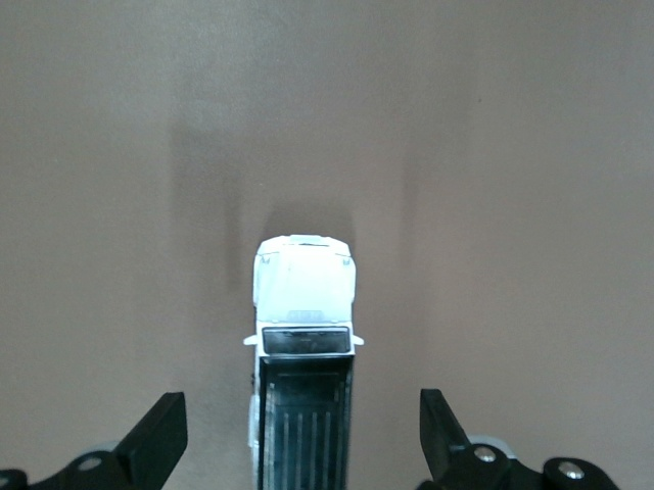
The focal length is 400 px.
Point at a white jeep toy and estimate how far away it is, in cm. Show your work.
Location: (304, 348)
Opposite edges: (255, 362), (352, 362)
Apparent size = 352 − 255 = 97 px
Physical size ≈ 4.3 cm
Depth = focal length × physical size / apparent size = 400 × 4.3 / 97 = 17.7 cm
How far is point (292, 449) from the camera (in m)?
0.177
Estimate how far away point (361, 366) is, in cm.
23.3
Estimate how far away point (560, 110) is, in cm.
23.2
